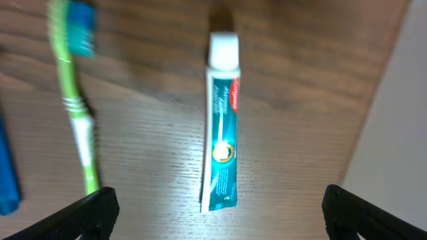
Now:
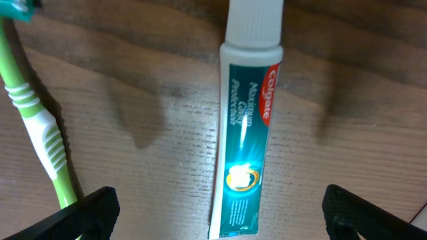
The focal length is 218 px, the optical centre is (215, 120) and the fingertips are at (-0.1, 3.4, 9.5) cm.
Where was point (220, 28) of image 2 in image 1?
[205, 58]
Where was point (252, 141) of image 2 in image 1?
[227, 124]
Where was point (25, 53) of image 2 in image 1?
[81, 77]
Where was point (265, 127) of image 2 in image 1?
[235, 114]
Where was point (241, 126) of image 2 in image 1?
[220, 114]
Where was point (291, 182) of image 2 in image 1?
[257, 159]
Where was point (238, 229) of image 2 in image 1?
[222, 200]
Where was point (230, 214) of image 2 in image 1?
[216, 183]
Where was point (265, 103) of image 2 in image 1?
[233, 99]
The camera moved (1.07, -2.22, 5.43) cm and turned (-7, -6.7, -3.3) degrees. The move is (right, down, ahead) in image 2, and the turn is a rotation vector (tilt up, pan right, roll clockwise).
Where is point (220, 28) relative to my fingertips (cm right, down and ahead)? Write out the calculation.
Match in image 1: (205, 58)
Lens distortion: small, but the point shifts too little to triangulate reliably
Estimated depth: about 8.4 cm
Right of the camera = (x - centre x) * depth / focal length = (220 - 215) * 8.4 / 218 = 0.2 cm
Down from the camera = (y - centre y) * depth / focal length = (28 - 120) * 8.4 / 218 = -3.5 cm
Offset = (right, down, depth) - fingertips = (0.2, -3.5, 8.4) - (-0.1, 3.4, 9.5) = (0.3, -6.9, -1.1) cm
If I closed now, would that point be between the fingertips? no
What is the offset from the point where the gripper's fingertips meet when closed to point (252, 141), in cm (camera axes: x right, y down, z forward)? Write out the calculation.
Match in image 1: (227, 124)
Lens distortion: small
Corrected for the turn = (227, 124) rotated by (7, 6.7, 3.3) degrees = (254, 99)
Shift in y = 99 - 141 = -42 px
Pixels from centre = 99 - 120 = -21 px
Depth = (focal length * move down - pixels from centre * move ahead) / shift = (218 * (-2.22) - (-21) * 5.43) / (-42) = (-483.96 - (-114.03)) / (-42) = -369.93 / (-42) = 8.8 cm
Right of the camera = (x - centre x) * depth / focal length = (252 - 215) * 8.8 / 218 = 1.5 cm
Down from the camera = (y - centre y) * depth / focal length = (141 - 120) * 8.8 / 218 = 0.8 cm
Offset = (right, down, depth) - fingertips = (1.5, 0.8, 8.8) - (-0.1, 3.4, 9.5) = (1.6, -2.6, -0.7) cm
If I closed now, would that point be between the fingertips? no
